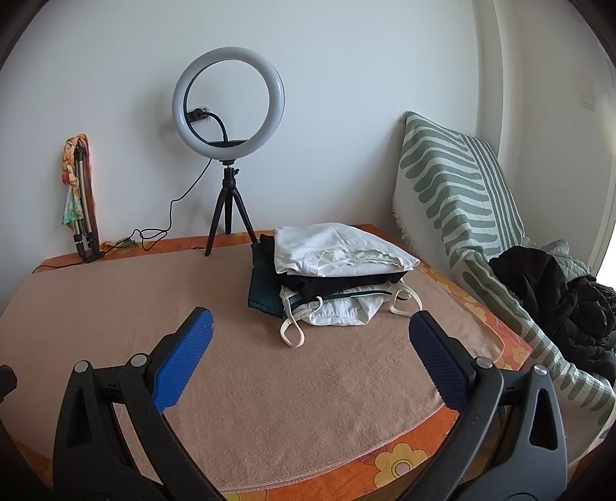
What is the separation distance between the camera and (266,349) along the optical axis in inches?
11.96

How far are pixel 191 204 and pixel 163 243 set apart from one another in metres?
0.135

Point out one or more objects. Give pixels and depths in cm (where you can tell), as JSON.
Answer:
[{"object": "orange floral cloth", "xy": [400, 463]}, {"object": "tan towel", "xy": [154, 301], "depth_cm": 35.5}, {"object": "colourful cloth", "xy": [72, 207]}, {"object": "small tripod", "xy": [228, 182], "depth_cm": 50.2}, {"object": "green-striped cushion", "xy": [454, 193], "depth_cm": 58.3}]

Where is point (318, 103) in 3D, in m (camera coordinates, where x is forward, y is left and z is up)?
(0.575, -0.027, 0.387)

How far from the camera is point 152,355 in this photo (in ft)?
0.224

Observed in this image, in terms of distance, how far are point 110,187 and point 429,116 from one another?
3.465ft

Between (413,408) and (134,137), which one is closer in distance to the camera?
(413,408)

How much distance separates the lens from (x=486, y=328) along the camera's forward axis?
0.341 meters

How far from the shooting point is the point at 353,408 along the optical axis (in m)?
0.227

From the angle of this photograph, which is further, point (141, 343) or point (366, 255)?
point (366, 255)

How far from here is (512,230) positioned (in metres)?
0.701

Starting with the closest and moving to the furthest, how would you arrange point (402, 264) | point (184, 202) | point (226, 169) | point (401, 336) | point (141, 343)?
point (141, 343)
point (401, 336)
point (402, 264)
point (226, 169)
point (184, 202)

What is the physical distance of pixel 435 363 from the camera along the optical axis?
7.8cm

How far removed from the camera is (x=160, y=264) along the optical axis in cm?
46.2

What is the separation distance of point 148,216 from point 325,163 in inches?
20.74

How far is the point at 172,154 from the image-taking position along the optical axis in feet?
1.626

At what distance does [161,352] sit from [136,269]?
0.492 meters

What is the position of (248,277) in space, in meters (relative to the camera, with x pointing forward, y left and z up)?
(0.458, 0.120, -0.067)
